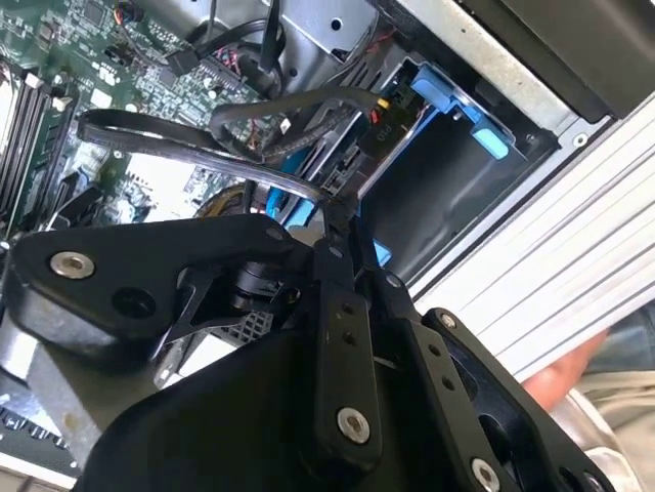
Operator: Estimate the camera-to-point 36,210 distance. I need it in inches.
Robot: 13.5
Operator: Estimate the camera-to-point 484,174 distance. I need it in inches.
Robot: 7.9
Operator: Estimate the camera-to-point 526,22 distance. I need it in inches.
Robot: 5.2
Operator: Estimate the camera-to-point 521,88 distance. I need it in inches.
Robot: 5.6
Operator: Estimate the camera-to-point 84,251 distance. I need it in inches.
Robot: 2.9
